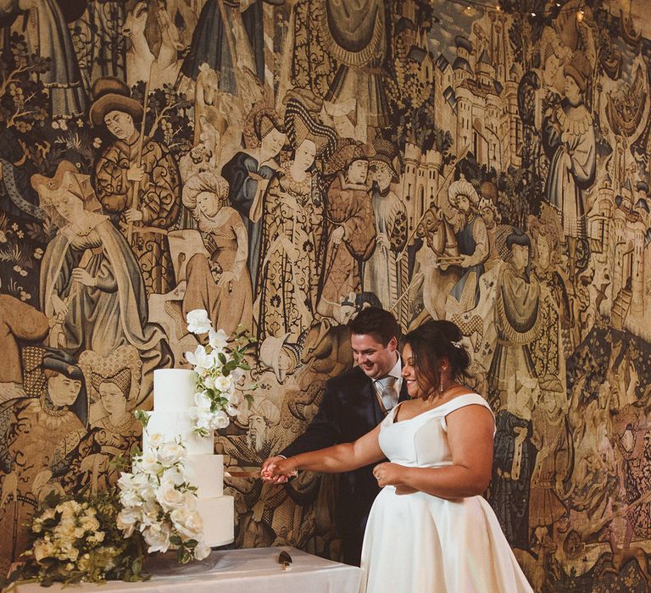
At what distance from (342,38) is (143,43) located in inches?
55.6

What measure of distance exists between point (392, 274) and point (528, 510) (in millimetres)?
2006

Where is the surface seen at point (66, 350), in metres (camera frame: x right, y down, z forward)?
(-1.43, 0.30, 4.65)

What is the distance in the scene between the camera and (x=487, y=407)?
4.25 meters

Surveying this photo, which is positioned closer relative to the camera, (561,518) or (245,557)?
(245,557)

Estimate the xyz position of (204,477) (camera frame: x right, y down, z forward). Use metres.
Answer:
(-0.59, 0.88, 4.09)

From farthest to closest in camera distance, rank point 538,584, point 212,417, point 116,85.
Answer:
point 538,584 → point 116,85 → point 212,417

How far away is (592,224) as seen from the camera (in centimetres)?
673

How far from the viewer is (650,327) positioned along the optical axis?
6.93 m

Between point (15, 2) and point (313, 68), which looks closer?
point (15, 2)

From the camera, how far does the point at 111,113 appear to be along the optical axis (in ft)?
16.0

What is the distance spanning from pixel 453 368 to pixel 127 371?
1.84 metres

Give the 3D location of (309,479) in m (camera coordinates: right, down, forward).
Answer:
(-0.10, 1.15, 5.29)

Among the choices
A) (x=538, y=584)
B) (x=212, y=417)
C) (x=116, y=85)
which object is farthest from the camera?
(x=538, y=584)

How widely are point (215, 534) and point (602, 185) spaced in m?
4.42

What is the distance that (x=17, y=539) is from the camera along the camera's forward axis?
440 centimetres

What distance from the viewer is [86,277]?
15.5 ft

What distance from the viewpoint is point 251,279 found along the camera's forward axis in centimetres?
524

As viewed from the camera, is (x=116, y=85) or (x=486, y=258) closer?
(x=116, y=85)

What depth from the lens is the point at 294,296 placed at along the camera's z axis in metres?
5.38

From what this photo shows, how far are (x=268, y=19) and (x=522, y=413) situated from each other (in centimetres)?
331

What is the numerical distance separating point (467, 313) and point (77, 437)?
2.87 m

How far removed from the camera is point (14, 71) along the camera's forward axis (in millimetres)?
4641
